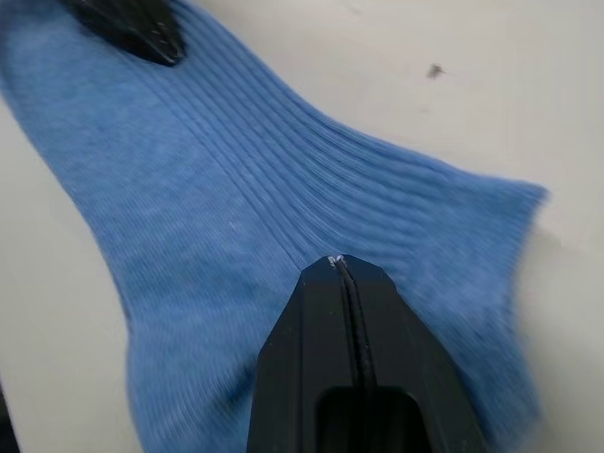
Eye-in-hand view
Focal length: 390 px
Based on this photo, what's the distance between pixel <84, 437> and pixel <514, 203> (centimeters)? That's roughly 11.7 cm.
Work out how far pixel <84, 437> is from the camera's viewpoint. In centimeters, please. Its depth is about 9.3 cm.
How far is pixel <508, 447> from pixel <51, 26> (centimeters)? Around 20.5 cm.
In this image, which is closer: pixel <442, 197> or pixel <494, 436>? Pixel <494, 436> is closest.
